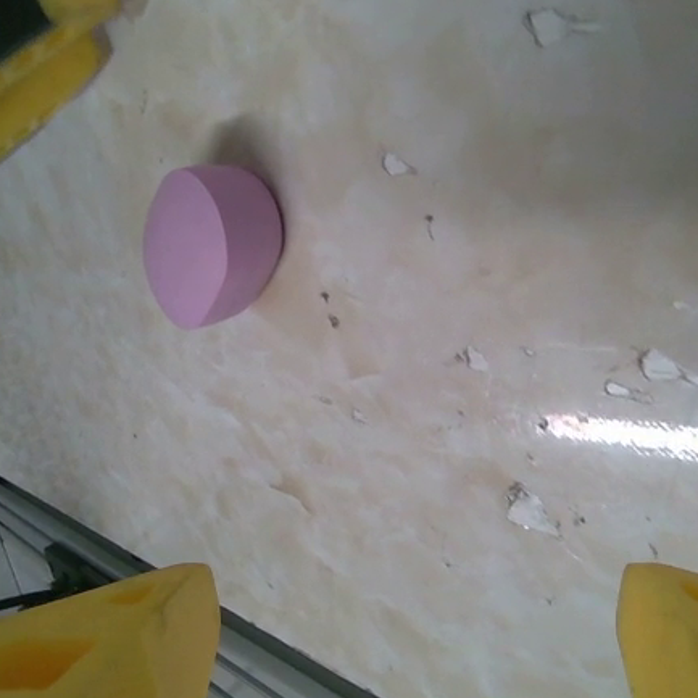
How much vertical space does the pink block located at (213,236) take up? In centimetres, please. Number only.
2.4
